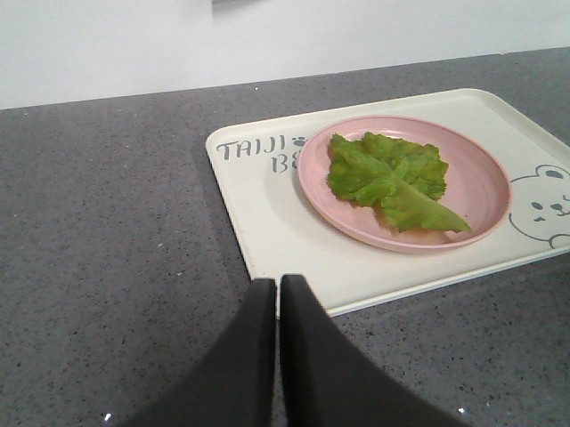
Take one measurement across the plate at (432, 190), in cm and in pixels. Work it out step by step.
Real size ≈ 19.4 cm
Edge pixels: (298, 161), (510, 208)
Size in pixels = sqrt((510 - 298)^2 + (208 - 161)^2) = 217 px
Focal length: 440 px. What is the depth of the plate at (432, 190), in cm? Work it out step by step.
Distance from the camera = focal length * real size / size in pixels = 440 * 19.4 / 217 = 39.3 cm
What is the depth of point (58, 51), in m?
0.528
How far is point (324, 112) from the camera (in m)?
0.532
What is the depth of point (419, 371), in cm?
30.2
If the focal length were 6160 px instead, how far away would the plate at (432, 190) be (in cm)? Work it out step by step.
Distance from the camera = focal length * real size / size in pixels = 6160 * 19.4 / 217 = 550.7 cm
